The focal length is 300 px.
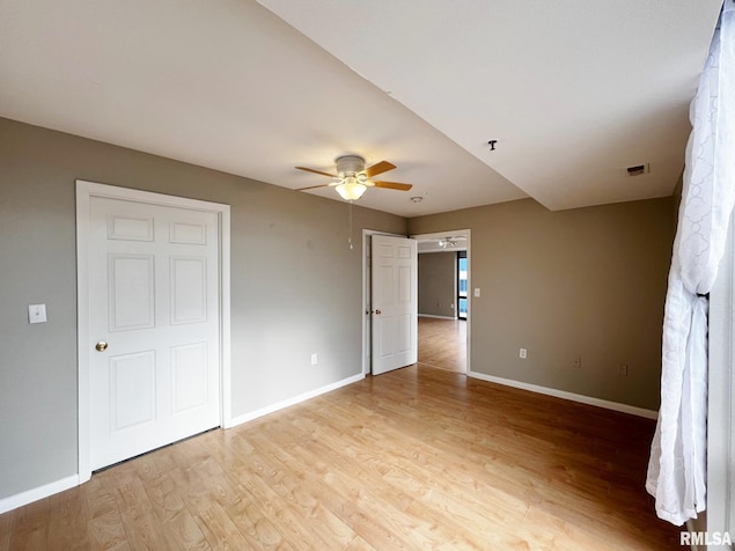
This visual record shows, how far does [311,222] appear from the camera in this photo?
3581 mm

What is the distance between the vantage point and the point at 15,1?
1.06 meters

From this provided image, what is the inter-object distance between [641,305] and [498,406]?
1.82 m

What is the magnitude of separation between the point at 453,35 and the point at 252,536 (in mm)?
2521

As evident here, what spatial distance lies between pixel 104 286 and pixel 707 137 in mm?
3538

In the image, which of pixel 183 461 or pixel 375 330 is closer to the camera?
pixel 183 461

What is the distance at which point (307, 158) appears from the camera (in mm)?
2458

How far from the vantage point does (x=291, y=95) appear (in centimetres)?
160

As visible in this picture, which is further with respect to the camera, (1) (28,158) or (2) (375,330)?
(2) (375,330)

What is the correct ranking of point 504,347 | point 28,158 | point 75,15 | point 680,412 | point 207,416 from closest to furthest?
1. point 75,15
2. point 680,412
3. point 28,158
4. point 207,416
5. point 504,347

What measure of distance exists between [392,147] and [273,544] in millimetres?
2573

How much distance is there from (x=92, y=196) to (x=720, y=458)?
389cm

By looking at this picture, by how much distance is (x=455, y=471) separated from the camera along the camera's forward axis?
2.21 m

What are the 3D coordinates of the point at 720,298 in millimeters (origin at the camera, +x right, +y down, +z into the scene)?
(1536, 98, 1309)

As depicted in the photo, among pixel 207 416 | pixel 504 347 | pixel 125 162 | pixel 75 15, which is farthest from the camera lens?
pixel 504 347

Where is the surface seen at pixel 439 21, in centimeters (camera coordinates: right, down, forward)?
(23, -80, 95)

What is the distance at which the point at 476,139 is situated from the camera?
177cm

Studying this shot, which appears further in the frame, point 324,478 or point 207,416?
point 207,416

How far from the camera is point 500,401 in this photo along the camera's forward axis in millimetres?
3462

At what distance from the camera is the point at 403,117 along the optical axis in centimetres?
182

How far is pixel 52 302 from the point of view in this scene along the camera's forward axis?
201cm

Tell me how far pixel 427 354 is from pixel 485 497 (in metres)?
3.56

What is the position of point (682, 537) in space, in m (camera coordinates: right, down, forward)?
(1.72, 1.44, 1.65)
